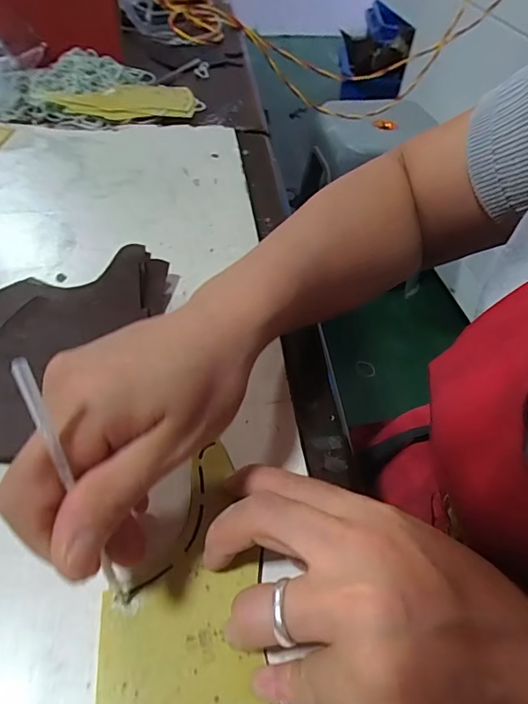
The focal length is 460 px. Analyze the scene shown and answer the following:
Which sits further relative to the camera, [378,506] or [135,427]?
[378,506]

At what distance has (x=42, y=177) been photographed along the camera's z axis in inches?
16.93

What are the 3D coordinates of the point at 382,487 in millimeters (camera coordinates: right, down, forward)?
(91, 104, 354)

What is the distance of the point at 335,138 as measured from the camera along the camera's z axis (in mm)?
1174

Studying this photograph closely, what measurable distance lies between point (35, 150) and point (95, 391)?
40.4cm

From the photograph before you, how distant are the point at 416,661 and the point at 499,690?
0.090 ft

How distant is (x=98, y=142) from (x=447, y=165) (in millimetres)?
357

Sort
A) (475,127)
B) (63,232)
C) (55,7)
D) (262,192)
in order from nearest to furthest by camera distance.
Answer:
(475,127)
(63,232)
(262,192)
(55,7)

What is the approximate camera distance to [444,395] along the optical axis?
8.55 inches

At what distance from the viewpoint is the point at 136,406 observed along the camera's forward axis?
16.7cm

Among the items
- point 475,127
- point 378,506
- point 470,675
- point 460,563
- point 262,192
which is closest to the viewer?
point 470,675

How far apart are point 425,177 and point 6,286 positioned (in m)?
0.294

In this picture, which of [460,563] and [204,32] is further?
[204,32]

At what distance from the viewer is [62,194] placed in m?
0.412

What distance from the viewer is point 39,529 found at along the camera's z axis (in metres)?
0.159

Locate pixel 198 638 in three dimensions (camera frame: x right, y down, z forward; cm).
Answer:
(-2.8, 12.4, 20.0)

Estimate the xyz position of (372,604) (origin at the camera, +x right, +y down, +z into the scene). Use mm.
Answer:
(35, 82, 151)

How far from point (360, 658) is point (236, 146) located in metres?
0.469

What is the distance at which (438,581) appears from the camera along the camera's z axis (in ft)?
0.530

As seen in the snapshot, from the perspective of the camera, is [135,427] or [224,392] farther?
[224,392]

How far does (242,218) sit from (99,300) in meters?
0.152

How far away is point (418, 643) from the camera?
5.69 inches

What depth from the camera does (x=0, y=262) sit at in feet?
1.141
